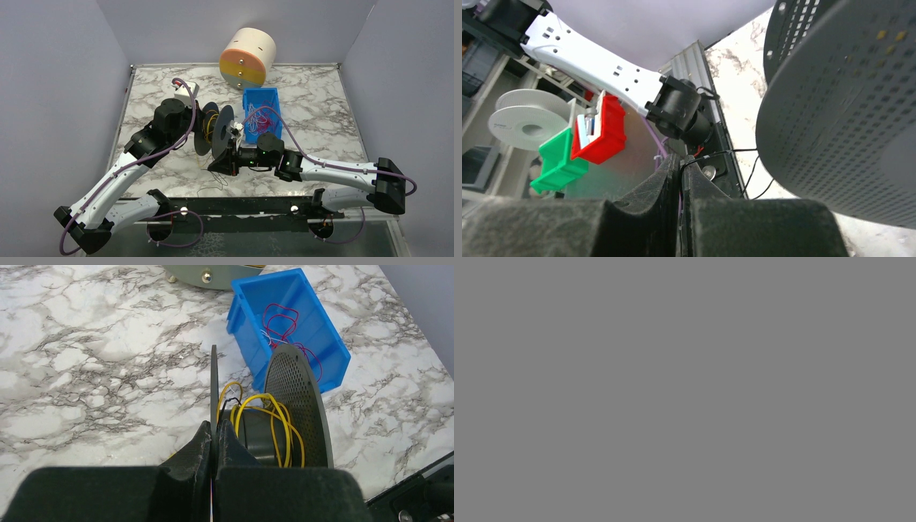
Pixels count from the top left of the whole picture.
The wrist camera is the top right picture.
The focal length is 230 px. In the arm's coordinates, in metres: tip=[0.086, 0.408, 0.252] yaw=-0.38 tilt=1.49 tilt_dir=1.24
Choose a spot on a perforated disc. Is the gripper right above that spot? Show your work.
Perforated disc: at (836, 107)
Spot straight below the gripper: (781, 228)
Gap right in the image ≈ 0.087 m
Gap up in the image ≈ -0.016 m (as if seen from straight overhead; perspective puts the point's pixel above the landing spot)
Image right, in the arm's axes = (cos(yaw), sin(yaw)) = (cos(-0.38), sin(-0.38)) = (0.929, -0.371)
Image up, in the arm's axes = (-sin(yaw), cos(yaw)) = (0.371, 0.929)
Move = gap right × image right + gap up × image up = 0.087 × (0.929, -0.371) + (-0.016) × (0.371, 0.929) = (0.075, -0.047) m
Target = tip + move = (0.086, 0.408) + (0.075, -0.047) = (0.161, 0.361) m
Distance to move = √(0.075² + (-0.047)²) = 0.089 m
Lined up (within 0.02 m)? 0.089 ≥ 0.02, so no
